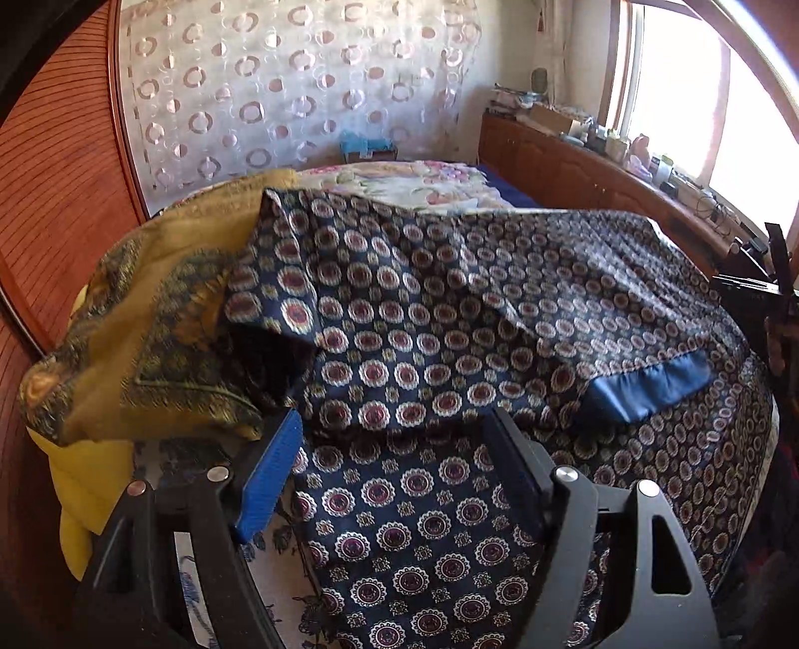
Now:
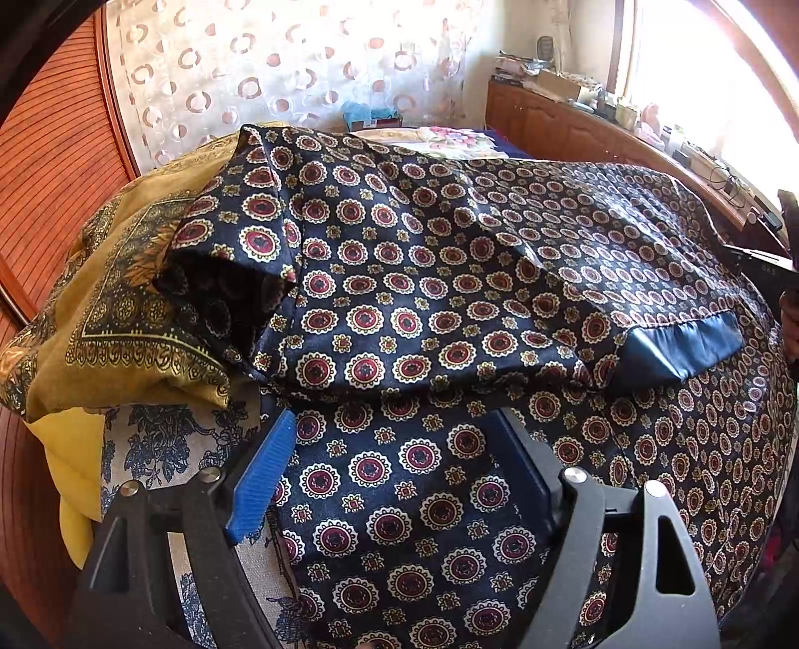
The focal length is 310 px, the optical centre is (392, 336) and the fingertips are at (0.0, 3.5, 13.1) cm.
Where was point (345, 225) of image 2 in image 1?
[354, 286]
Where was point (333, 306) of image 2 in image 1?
[347, 360]
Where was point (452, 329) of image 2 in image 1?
[443, 381]
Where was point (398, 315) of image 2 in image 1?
[400, 369]
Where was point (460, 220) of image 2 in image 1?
[452, 282]
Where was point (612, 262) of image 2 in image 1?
[586, 314]
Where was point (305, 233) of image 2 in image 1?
[320, 293]
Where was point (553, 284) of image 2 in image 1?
[528, 341]
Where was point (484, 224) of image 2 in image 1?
[473, 286]
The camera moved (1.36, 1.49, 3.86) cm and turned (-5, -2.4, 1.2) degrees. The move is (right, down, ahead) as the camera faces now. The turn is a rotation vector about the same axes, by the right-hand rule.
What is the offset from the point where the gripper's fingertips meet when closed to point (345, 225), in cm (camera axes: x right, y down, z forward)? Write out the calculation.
Match in image 1: (354, 286)
Lens distortion: too large to triangulate
Estimated depth ~ 16.2 cm
Right of the camera ~ -2.6 cm
Down from the camera ~ -6.1 cm
From the fingertips = (right, down, depth) - fingertips = (-2.6, -6.1, 16.2) - (0.0, 3.5, 13.1) = (-2.6, -9.6, 3.1) cm
Between the fingers? no
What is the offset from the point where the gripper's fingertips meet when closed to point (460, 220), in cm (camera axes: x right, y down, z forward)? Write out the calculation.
Match in image 1: (452, 282)
Lens distortion: too large to triangulate
Estimated depth ~ 17.8 cm
Right of the camera ~ 4.2 cm
Down from the camera ~ -7.1 cm
From the fingertips = (right, down, depth) - fingertips = (4.2, -7.1, 17.8) - (0.0, 3.5, 13.1) = (4.2, -10.6, 4.7) cm
Between the fingers? no
